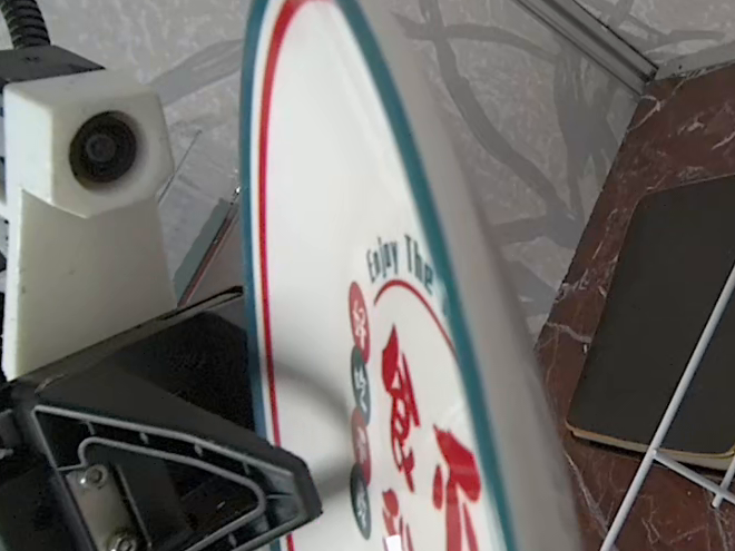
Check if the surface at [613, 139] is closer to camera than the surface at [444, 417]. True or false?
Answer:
False
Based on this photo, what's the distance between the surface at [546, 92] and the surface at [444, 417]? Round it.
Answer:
Roughly 76 centimetres.
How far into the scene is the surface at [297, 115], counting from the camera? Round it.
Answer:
Close to 17 centimetres.
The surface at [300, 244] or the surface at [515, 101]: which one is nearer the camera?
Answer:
The surface at [300, 244] is nearer.
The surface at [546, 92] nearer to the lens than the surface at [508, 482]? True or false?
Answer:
False
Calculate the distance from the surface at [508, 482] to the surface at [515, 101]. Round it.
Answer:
81 centimetres
